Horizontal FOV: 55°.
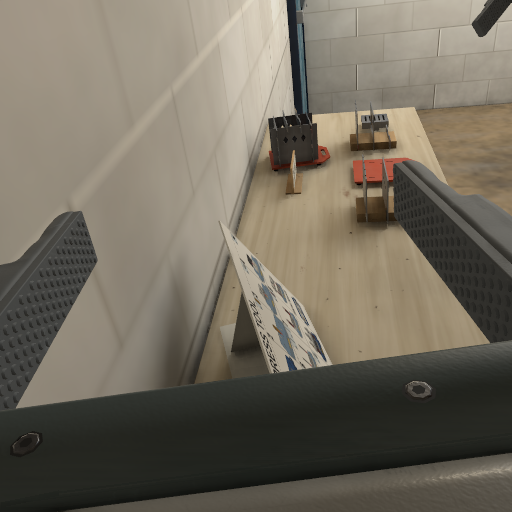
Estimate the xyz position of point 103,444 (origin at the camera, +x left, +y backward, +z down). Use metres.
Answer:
(0.022, -0.071, 0.027)

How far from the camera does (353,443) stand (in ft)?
0.212

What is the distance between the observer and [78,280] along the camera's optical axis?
19.0 centimetres

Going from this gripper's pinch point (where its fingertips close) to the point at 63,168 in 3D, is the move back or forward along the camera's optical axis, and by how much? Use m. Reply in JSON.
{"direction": "forward", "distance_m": 0.334}

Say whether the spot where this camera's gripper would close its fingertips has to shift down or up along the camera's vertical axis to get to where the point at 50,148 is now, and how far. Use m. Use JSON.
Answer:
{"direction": "up", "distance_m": 0.095}

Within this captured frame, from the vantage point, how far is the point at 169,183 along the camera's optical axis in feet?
2.899

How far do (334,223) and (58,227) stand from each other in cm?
123.6

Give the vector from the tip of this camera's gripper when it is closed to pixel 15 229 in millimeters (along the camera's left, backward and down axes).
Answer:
(218, -251, -7)

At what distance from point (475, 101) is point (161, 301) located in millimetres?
4354

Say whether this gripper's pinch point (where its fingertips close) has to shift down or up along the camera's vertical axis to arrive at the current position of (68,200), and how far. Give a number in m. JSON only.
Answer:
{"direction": "up", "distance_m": 0.044}

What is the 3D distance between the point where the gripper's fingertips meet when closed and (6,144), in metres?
0.338

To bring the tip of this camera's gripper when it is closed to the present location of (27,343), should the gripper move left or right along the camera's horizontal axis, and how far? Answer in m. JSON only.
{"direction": "left", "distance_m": 0.061}

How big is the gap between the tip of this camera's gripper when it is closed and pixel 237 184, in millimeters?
1298

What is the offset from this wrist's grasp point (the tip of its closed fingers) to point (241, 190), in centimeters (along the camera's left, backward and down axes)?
(3.9, -134.1, -18.8)

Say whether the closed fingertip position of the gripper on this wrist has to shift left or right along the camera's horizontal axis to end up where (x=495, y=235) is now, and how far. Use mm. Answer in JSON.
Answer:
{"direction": "right", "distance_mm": 71}

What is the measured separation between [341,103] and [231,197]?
345.0cm

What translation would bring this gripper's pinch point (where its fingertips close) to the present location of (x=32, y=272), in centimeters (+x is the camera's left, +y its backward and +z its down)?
(6.4, 5.2, 2.3)

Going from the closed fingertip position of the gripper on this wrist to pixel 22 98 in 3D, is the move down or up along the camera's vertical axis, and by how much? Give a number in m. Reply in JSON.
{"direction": "up", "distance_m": 0.134}

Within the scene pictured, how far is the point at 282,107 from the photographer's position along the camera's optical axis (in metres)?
2.840

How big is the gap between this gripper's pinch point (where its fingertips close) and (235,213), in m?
1.246
